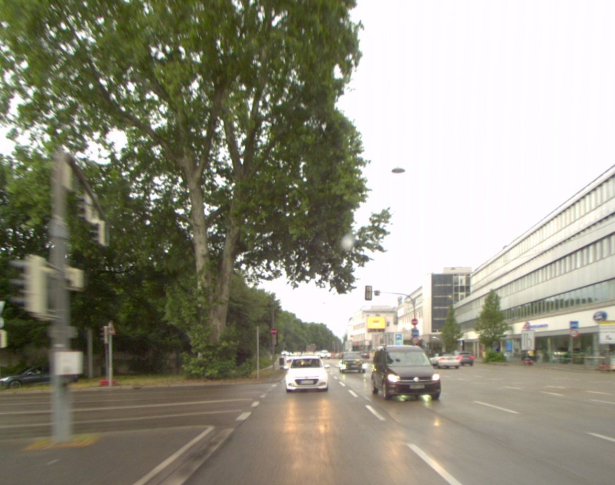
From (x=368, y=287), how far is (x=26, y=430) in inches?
1276

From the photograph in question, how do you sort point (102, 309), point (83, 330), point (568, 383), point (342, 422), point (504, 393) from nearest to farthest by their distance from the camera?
point (342, 422) → point (504, 393) → point (568, 383) → point (102, 309) → point (83, 330)

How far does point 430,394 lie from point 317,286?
2215 cm

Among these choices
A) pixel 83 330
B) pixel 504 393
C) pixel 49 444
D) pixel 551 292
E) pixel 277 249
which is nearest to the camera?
pixel 49 444

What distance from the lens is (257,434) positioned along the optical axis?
920cm

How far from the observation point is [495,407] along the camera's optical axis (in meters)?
12.7

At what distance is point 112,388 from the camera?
2362 cm

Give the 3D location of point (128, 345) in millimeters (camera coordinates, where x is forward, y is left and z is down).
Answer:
(38871, 15005, 8601)

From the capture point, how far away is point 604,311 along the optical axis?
38.3 m

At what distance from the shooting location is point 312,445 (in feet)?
26.7

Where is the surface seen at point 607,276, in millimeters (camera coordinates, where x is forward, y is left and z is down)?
(38723, -23865, 2875)

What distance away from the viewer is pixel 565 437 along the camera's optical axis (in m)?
8.18

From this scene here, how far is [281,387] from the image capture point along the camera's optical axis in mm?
22082

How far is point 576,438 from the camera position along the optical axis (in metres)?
8.10

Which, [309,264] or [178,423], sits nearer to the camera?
[178,423]

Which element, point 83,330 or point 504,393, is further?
point 83,330

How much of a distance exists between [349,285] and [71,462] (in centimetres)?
2911

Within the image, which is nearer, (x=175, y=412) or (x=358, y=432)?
(x=358, y=432)

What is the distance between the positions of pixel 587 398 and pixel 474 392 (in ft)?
13.0

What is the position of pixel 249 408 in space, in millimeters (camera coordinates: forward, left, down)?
(14097, 1821, 5131)

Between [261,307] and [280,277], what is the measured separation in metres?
18.2

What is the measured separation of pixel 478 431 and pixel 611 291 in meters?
35.8

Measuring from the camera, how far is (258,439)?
28.7 ft
